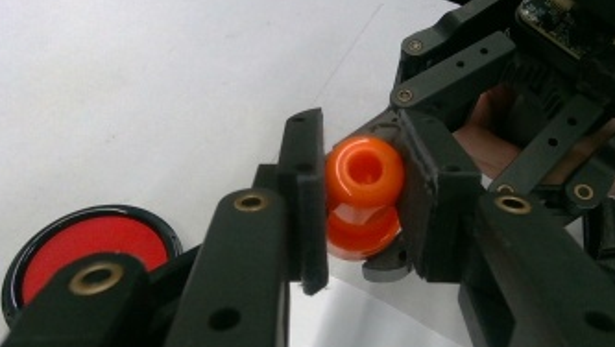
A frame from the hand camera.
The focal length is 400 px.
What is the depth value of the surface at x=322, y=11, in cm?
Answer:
36.3 cm.
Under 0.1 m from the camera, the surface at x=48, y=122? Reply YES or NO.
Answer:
NO.
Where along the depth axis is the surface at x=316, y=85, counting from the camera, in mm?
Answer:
297 mm.
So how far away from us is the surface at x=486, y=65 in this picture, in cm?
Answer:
13.5 cm.
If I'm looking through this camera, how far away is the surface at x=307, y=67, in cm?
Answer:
30.9 cm.
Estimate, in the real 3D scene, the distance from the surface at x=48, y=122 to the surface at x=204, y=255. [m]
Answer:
0.220 m.
